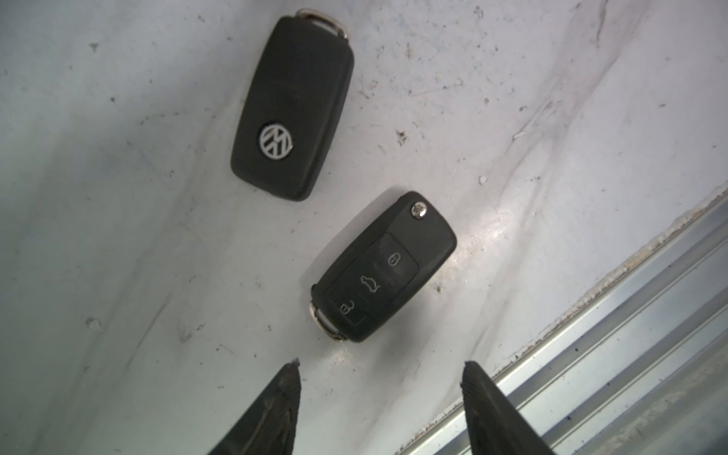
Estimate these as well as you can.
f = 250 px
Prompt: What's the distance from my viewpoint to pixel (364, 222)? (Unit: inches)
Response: Depth: 5 in.

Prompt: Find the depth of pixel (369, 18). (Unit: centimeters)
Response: Somewhere near 11 cm.

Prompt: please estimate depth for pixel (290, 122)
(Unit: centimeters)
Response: The depth is 9 cm.

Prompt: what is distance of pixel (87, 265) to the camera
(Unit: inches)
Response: Pixel (87, 265) sits about 4 in away.

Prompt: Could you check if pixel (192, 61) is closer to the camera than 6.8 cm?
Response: no

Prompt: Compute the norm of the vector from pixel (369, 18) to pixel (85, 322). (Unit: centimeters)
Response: Close to 17 cm.

